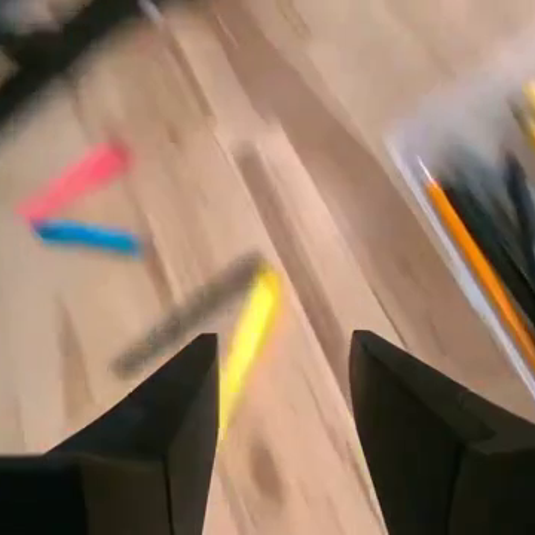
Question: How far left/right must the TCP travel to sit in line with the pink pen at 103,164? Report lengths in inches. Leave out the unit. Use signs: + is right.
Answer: -5.3

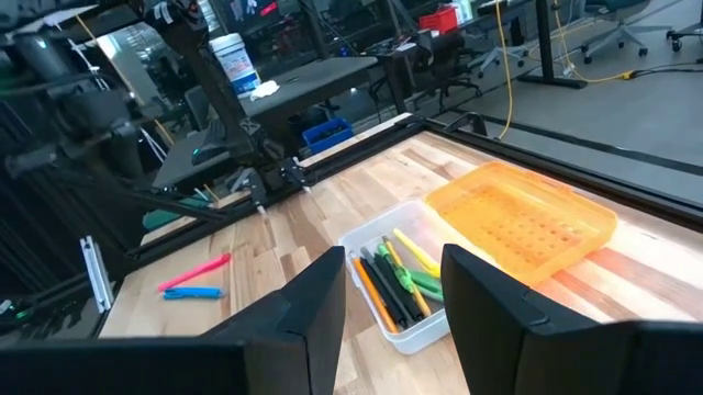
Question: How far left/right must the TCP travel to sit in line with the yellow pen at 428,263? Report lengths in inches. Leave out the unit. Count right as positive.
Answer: 2.8

